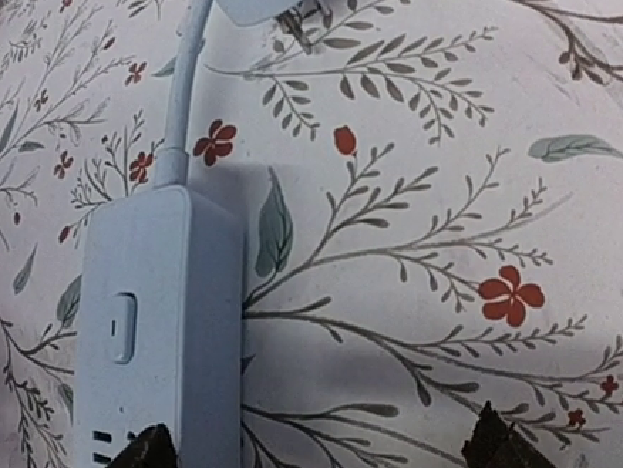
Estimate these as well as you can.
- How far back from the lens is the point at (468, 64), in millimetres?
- 122 millimetres.
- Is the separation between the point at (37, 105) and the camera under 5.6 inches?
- No.
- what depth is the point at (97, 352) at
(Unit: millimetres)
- 120 millimetres.
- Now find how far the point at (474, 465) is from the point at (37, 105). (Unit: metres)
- 0.26 metres.
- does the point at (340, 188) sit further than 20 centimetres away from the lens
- No.
